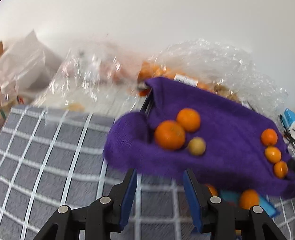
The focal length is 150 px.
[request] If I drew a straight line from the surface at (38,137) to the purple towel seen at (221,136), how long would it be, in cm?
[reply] 30.1
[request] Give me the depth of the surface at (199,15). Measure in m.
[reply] 0.311
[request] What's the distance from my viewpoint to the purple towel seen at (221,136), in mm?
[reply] 234
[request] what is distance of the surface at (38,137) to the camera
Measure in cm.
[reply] 16.8
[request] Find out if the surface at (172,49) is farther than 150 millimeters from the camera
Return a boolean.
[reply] true
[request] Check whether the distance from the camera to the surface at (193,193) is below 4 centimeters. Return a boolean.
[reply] false
